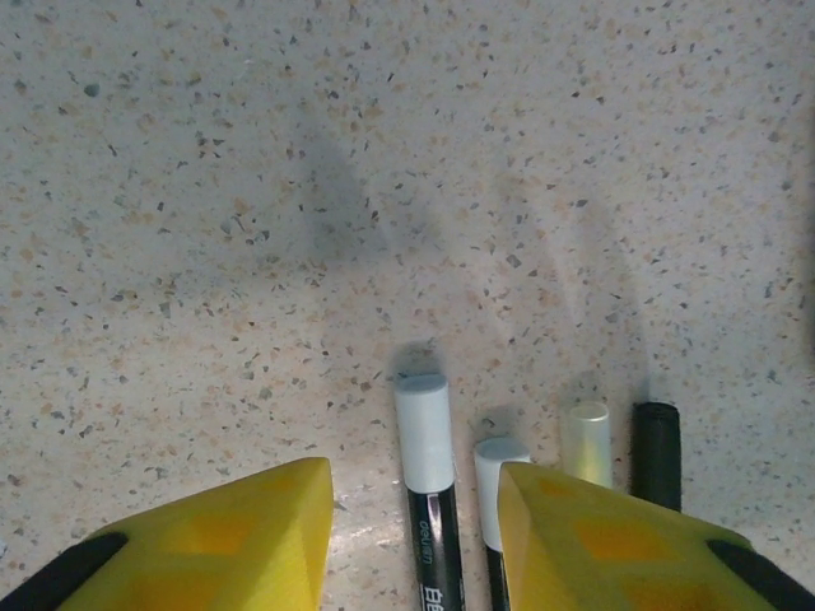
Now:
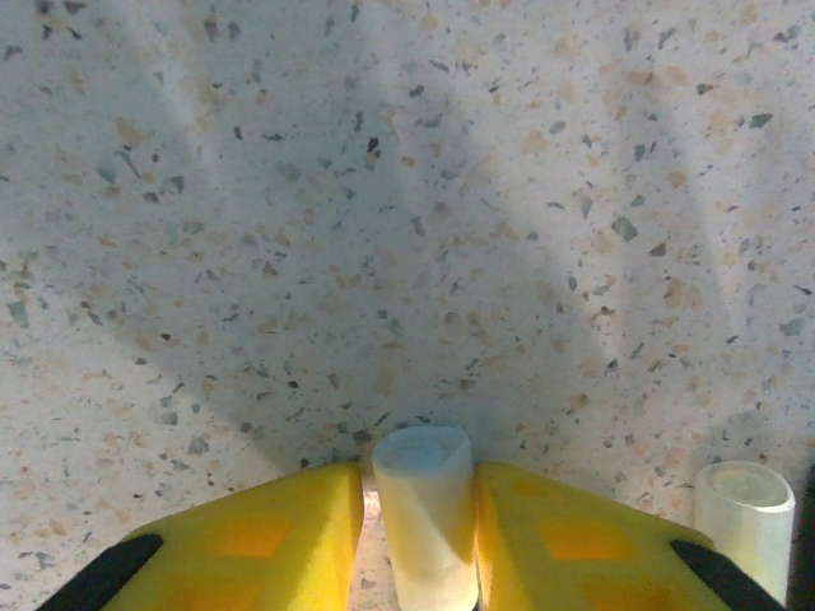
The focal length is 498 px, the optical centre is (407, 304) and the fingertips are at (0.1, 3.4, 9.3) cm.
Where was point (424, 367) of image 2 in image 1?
[403, 342]
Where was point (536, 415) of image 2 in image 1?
[469, 372]
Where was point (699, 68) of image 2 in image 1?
[547, 176]
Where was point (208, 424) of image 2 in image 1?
[272, 379]
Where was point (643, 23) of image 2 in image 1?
[516, 153]
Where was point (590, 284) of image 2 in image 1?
[496, 292]
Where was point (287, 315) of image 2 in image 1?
[323, 310]
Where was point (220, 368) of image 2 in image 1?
[282, 343]
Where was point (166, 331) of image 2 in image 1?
[252, 320]
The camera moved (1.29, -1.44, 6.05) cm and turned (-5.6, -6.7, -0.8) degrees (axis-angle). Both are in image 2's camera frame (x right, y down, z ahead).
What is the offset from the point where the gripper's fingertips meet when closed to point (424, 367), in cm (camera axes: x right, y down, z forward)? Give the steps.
Same point in image 1: (403, 342)
Lens distortion: small
Corrected for the turn = (403, 342) rotated by (5.6, 6.7, 0.8) degrees = (461, 294)
Shift in y = 294 - 367 = -73 px
Pixels from centre = 294 - 304 = -10 px
Depth = (focal length × move down - pixels from centre × move ahead) / shift = (498 × (-1.44) - (-10) × 6.05) / (-73) = (-717.12 - (-60.5)) / (-73) = -656.62 / (-73) = 9.0 cm
Right of the camera = (x - centre x) × depth / focal length = (424 - 407) × 9.0 / 498 = 0.3 cm
Down from the camera = (y - centre y) × depth / focal length = (367 - 304) × 9.0 / 498 = 1.1 cm
From the fingertips = (right, down, depth) - fingertips = (0.3, 1.1, 9.0) - (0.1, 3.4, 9.3) = (0.2, -2.3, -0.3) cm
Between the fingers? no
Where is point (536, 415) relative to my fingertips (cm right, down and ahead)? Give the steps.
Same point in image 1: (469, 372)
Lens distortion: small
Corrected for the turn = (469, 372) rotated by (5.6, 6.7, 0.8) degrees = (528, 325)
Shift in y = 325 - 415 = -90 px
Pixels from centre = 325 - 304 = 21 px
Depth = (focal length × move down - pixels from centre × move ahead) / shift = (498 × (-1.44) - 21 × 6.05) / (-90) = (-717.12 - 127.05) / (-90) = -844.17 / (-90) = 9.4 cm
Right of the camera = (x - centre x) × depth / focal length = (536 - 407) × 9.4 / 498 = 2.4 cm
Down from the camera = (y - centre y) × depth / focal length = (415 - 304) × 9.4 / 498 = 2.1 cm
From the fingertips = (right, down, depth) - fingertips = (2.4, 2.1, 9.4) - (0.1, 3.4, 9.3) = (2.3, -1.3, 0.1) cm
Between the fingers? maybe
